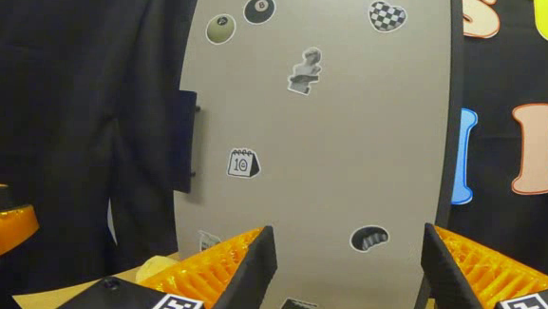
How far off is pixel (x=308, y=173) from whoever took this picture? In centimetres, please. It's roughly 36.0 cm from the lens.
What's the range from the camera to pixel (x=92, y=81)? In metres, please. It's about 1.188 m away.
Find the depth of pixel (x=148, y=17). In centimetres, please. Close to 107.9 cm.
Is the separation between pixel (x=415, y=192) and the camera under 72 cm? yes
